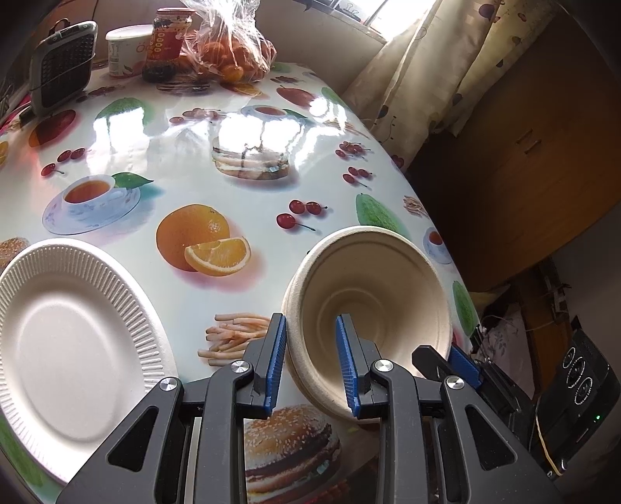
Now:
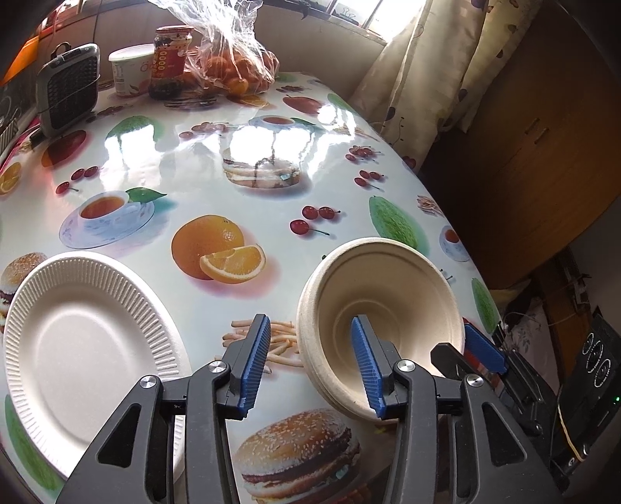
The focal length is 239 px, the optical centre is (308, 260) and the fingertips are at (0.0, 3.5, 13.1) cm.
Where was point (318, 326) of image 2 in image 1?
[302, 320]
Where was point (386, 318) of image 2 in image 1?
[373, 308]
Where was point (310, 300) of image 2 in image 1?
[295, 293]
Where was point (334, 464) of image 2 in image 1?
[315, 459]
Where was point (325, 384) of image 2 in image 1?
[304, 380]
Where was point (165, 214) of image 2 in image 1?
[151, 201]
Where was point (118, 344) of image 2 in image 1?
[101, 336]
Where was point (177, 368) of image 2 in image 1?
[161, 363]
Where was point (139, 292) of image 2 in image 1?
[123, 283]
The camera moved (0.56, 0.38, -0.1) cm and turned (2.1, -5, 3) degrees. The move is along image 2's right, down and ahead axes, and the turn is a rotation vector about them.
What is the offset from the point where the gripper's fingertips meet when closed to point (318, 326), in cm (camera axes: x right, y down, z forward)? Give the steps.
Match in image 1: (302, 320)
Lens distortion: small
Without the rotation = (302, 320) rotated by (-2.1, 5, -3) degrees = (326, 329)
Shift in x = 326 - 318 = 8 px, too small to triangulate
Estimated depth: about 13.6 cm
Right of the camera = (x - centre x) * depth / focal length = (318 - 308) * 13.6 / 239 = 0.6 cm
Down from the camera = (y - centre y) * depth / focal length = (326 - 260) * 13.6 / 239 = 3.8 cm
From the fingertips = (right, down, depth) - fingertips = (0.6, 3.8, 13.6) - (0.0, 3.5, 13.1) = (0.6, 0.3, 0.5) cm
Would closing now pinch that exact spot? yes
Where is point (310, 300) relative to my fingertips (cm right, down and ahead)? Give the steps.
Match in image 1: (295, 293)
Lens distortion: small
Without the rotation = (295, 293) rotated by (-2.1, 5, -3) degrees = (318, 302)
Shift in x = 318 - 310 = 8 px, too small to triangulate
Estimated depth: about 13.6 cm
Right of the camera = (x - centre x) * depth / focal length = (310 - 308) * 13.6 / 239 = 0.1 cm
Down from the camera = (y - centre y) * depth / focal length = (300 - 260) * 13.6 / 239 = 2.3 cm
From the fingertips = (right, down, depth) - fingertips = (0.1, 2.3, 13.6) - (0.0, 3.5, 13.1) = (0.1, -1.2, 0.5) cm
Would closing now pinch that exact spot? maybe
